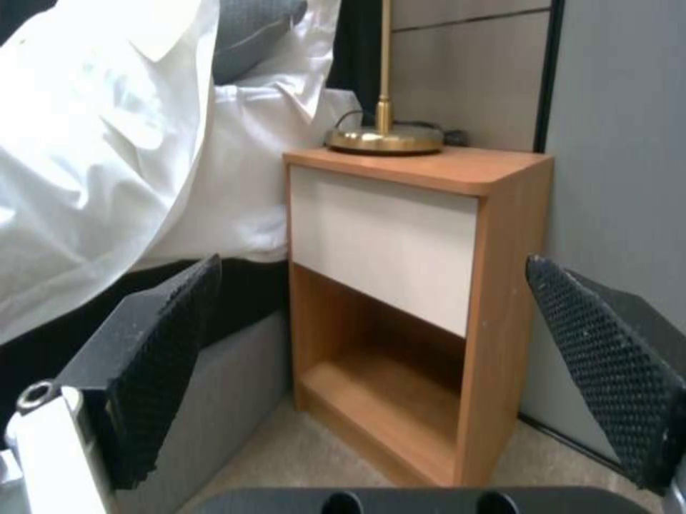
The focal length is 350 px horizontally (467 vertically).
Quick one: depth of the surface at (406, 38)?
77.1cm
Range to the surface at (549, 419)?
71.5cm
Estimate the true distance between the surface at (504, 70) and the surface at (26, 140).
71.9cm
Could you tell me how far apart the surface at (369, 415) and the surface at (169, 452) really are?
35.7cm
I'm trying to tell which is farther from the camera, the surface at (169, 452) or the surface at (26, 140).
the surface at (169, 452)
what is distance of the surface at (369, 415) to the camera
68.4cm
is the surface at (642, 165) more distant from the lens than the surface at (504, 70)
Yes or no?
no
